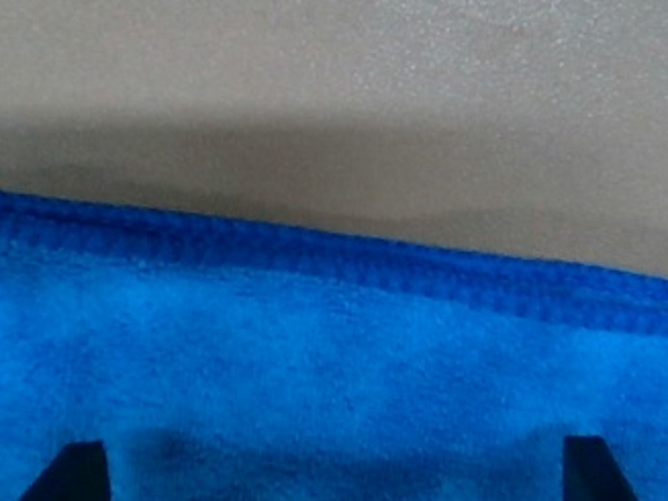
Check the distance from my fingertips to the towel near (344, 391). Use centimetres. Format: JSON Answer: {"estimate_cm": 2.3}
